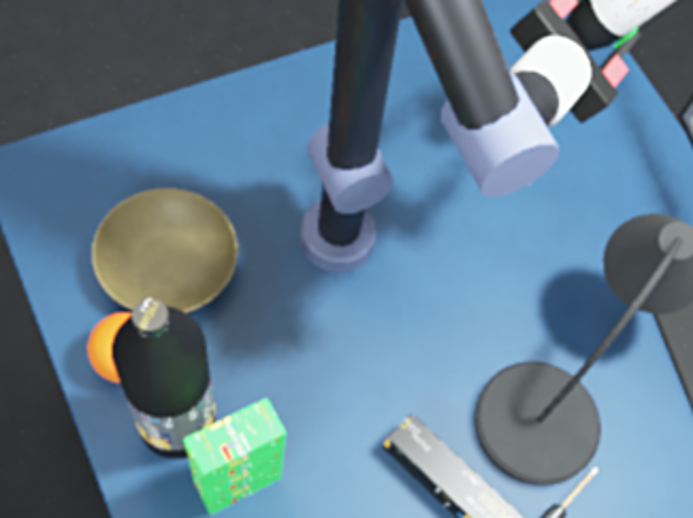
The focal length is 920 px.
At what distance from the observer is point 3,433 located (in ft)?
6.096

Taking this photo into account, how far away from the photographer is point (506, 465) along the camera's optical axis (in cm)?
105.1

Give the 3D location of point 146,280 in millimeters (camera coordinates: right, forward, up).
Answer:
(-248, 1133, -27)

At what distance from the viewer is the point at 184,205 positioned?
116.5cm

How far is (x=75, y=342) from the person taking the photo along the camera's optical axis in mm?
1091

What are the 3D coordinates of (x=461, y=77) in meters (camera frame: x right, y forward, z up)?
(0.091, 0.738, 0.143)

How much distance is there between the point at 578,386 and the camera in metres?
1.105

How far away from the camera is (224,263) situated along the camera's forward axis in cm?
113.5

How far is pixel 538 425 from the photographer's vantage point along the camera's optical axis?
1.077m

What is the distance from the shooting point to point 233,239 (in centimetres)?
113.4

